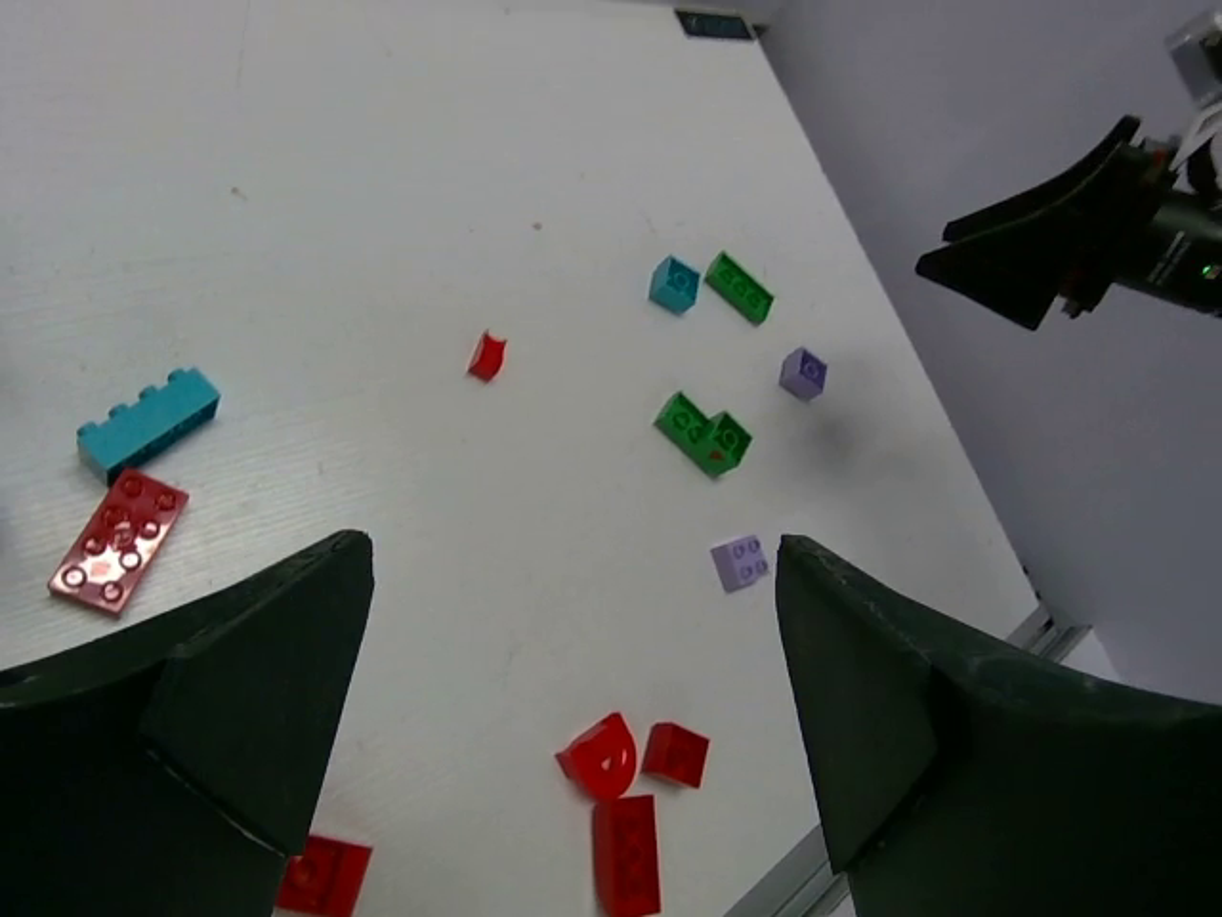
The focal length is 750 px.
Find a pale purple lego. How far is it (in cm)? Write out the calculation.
Location: (739, 558)
Edge pixels: (732, 540), (749, 585)
Apparent size = sqrt((749 - 732)^2 + (585 - 540)^2) = 48 px
Real size ≈ 3.4 cm
Distance from the camera = focal length * real size / apparent size = 750 * 3.4 / 48 = 53.1 cm
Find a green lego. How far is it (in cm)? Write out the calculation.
Location: (728, 277)
Edge pixels: (712, 264), (766, 313)
Apparent size = sqrt((766 - 712)^2 + (313 - 264)^2) = 73 px
Real size ≈ 6.4 cm
Distance from the camera = focal length * real size / apparent size = 750 * 6.4 / 73 = 65.8 cm
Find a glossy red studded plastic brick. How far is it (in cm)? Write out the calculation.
Location: (100, 574)
Edge pixels: (82, 602), (156, 479)
Apparent size = sqrt((156 - 82)^2 + (602 - 479)^2) = 144 px
Real size ≈ 6.4 cm
Distance from the camera = focal length * real size / apparent size = 750 * 6.4 / 144 = 33.3 cm
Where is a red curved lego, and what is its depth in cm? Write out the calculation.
Location: (600, 759)
Edge pixels: (584, 732), (625, 790)
Apparent size = sqrt((625 - 584)^2 + (790 - 732)^2) = 71 px
Real size ≈ 4.3 cm
Distance from the camera = focal length * real size / apparent size = 750 * 4.3 / 71 = 45.4 cm
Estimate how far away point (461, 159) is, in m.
0.544
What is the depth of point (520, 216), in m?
0.557
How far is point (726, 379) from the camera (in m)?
0.617
